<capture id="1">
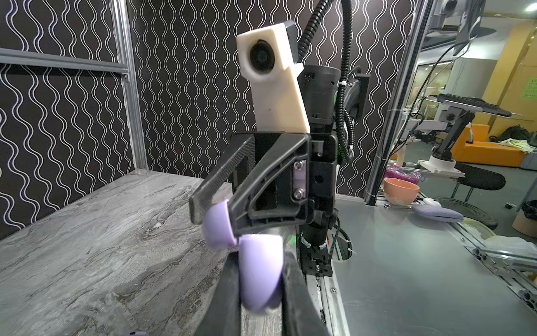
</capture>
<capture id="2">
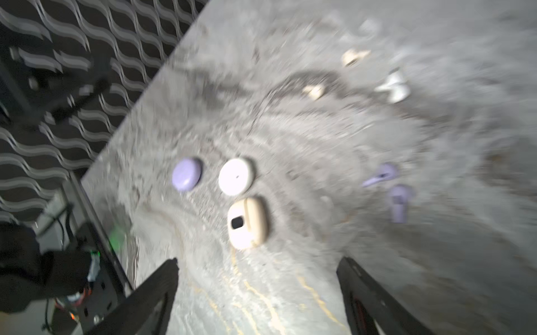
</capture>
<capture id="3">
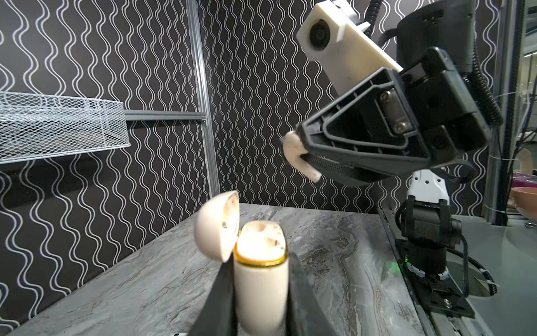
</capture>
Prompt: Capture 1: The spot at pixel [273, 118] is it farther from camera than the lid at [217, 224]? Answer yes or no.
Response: Yes.

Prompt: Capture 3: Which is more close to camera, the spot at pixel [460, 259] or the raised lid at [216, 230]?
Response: The raised lid at [216, 230].

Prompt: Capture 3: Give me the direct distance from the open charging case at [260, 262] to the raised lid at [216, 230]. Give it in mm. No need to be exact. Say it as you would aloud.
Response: Nineteen millimetres.

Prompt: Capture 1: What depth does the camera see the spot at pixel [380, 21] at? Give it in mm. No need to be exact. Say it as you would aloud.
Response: Five hundred eighty-five millimetres.

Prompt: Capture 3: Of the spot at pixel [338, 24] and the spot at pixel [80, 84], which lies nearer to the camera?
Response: The spot at pixel [338, 24].

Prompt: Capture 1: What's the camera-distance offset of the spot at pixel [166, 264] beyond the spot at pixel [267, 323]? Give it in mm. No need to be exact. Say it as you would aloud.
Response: Eighty-nine millimetres.

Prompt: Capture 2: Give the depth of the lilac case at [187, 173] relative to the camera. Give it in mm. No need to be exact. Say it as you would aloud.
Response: Two hundred eighty-six millimetres.

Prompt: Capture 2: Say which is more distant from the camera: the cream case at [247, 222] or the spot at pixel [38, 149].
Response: The spot at pixel [38, 149].

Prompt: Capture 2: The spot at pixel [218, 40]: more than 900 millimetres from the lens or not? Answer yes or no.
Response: No.

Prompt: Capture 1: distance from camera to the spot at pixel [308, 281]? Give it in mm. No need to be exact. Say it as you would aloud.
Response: Four hundred twenty-four millimetres.

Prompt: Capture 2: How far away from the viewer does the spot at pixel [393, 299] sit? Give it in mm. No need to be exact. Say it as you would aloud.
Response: Sixty-six millimetres.

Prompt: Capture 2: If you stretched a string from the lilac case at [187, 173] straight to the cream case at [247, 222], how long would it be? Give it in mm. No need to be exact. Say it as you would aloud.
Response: One hundred thirty millimetres.

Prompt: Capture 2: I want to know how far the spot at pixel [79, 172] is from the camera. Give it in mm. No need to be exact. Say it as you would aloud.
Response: Five hundred one millimetres.

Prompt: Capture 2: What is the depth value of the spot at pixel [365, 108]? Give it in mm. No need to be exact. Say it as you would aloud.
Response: Two hundred twenty-nine millimetres.

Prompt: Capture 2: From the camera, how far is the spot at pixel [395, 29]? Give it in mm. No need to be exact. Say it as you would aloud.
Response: Two hundred fifty-two millimetres.

